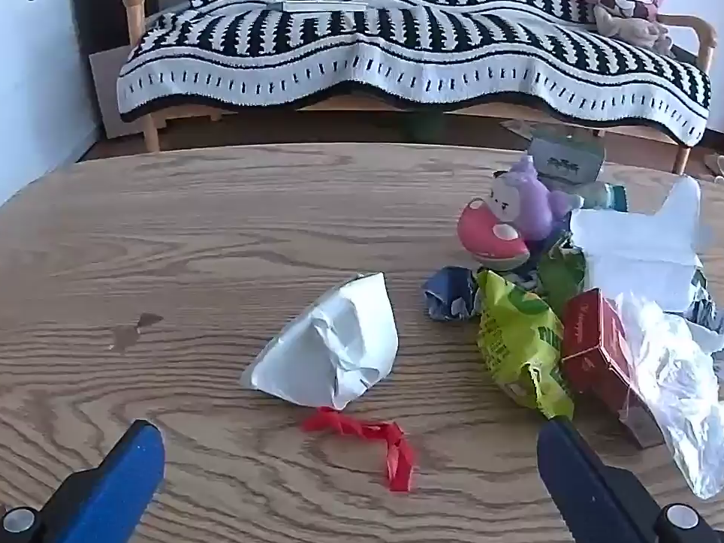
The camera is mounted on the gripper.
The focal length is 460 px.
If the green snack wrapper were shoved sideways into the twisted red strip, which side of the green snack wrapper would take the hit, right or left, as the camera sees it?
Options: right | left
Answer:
left
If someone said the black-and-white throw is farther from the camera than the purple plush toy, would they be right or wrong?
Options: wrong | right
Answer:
right
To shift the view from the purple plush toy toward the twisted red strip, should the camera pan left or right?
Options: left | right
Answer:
left
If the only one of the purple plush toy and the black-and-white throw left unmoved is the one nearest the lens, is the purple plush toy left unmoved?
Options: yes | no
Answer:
yes
